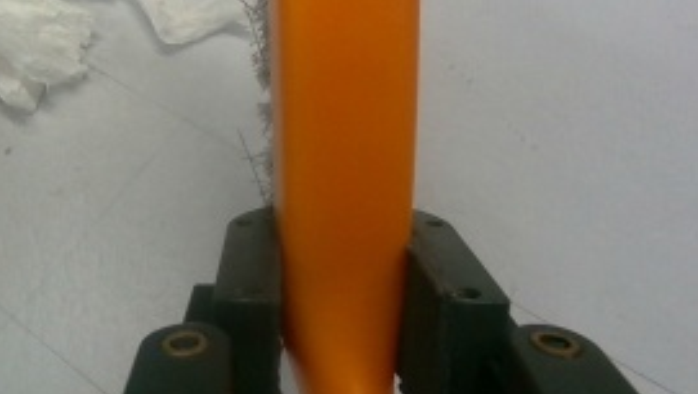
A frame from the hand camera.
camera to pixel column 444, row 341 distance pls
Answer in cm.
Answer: Roughly 7.8 cm.
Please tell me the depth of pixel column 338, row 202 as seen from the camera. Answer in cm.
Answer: Roughly 9.1 cm.
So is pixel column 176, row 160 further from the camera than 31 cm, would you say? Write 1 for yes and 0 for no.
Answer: 0
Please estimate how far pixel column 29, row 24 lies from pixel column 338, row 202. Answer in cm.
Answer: Roughly 20.5 cm.
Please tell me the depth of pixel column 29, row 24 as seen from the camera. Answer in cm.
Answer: Roughly 22.7 cm.
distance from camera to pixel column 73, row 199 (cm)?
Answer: Roughly 18.9 cm.
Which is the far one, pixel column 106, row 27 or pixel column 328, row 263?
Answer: Pixel column 106, row 27.
